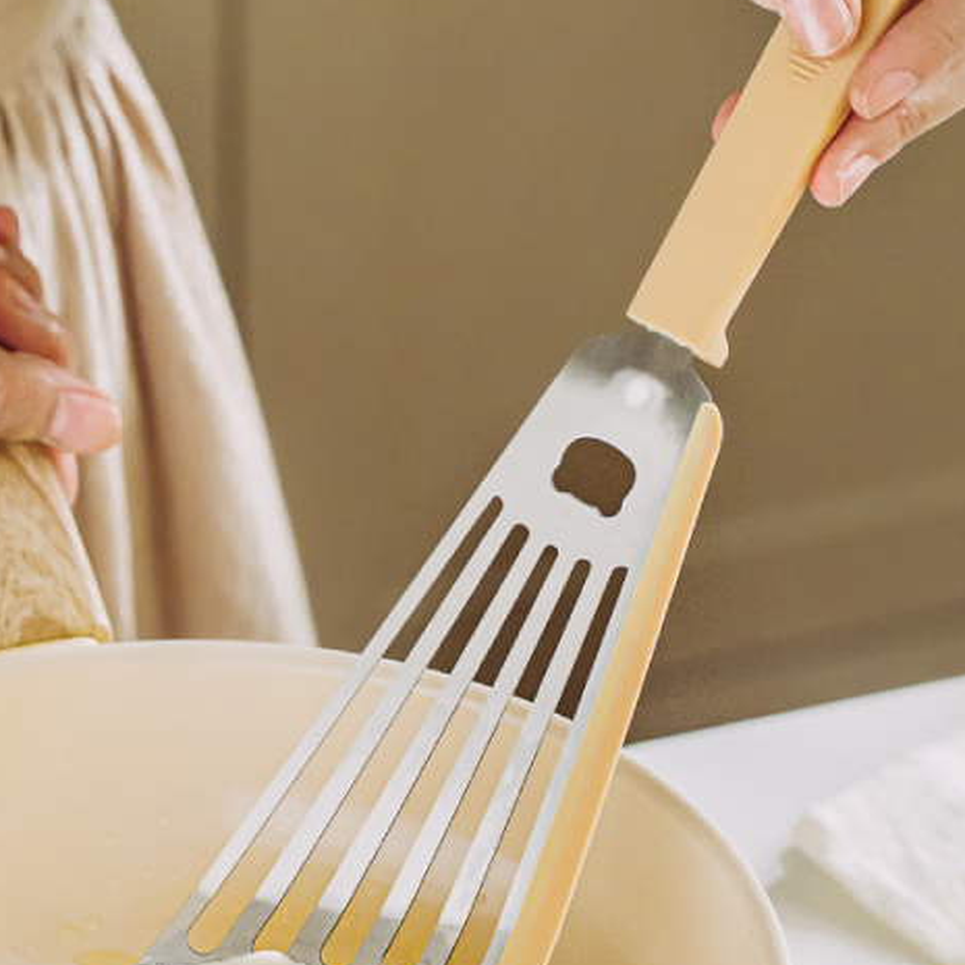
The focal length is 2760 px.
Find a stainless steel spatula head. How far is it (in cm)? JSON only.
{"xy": [461, 733], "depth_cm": 52.4}
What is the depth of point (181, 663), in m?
0.542
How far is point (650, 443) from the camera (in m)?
0.520
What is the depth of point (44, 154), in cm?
72.7
